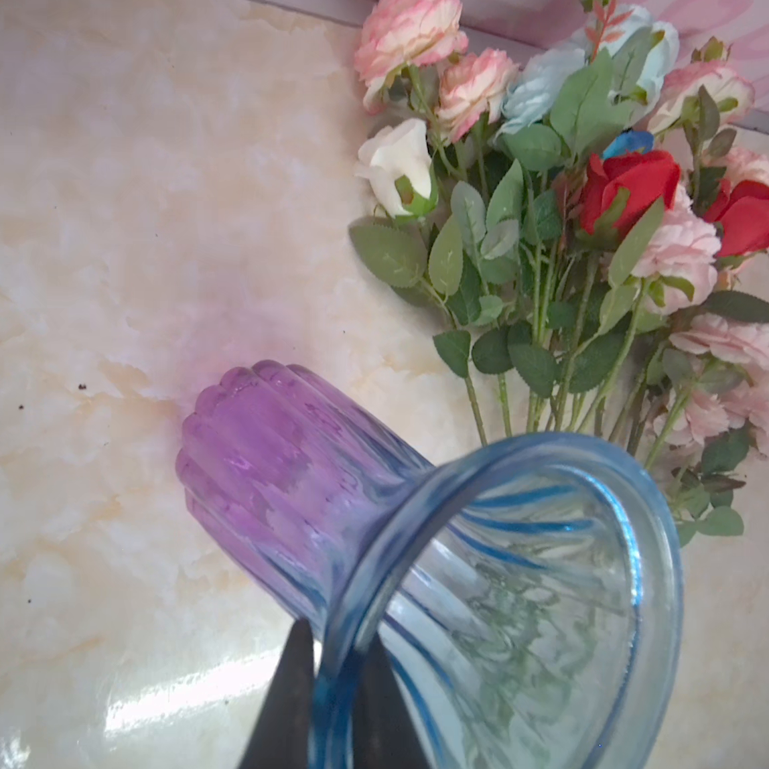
In camera coordinates, the flower @ <394, 155> has a depth of 29 cm.
The real width of the flower @ <394, 155> is roughly 5 cm.
